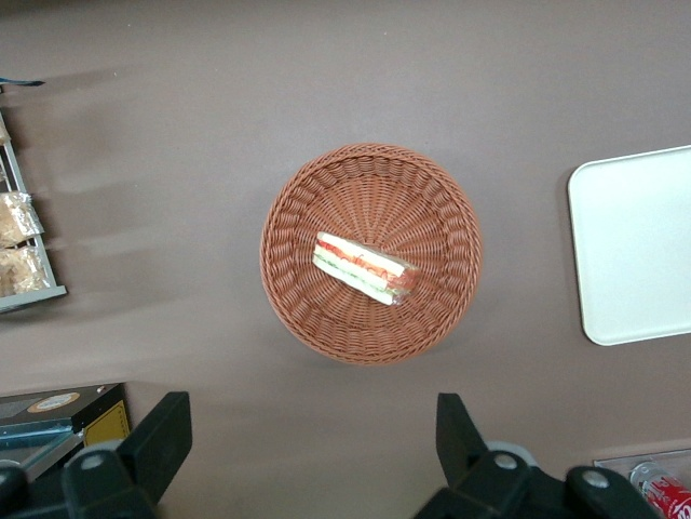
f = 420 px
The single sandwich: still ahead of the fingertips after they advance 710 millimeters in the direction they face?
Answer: no
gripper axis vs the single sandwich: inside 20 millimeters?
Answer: no
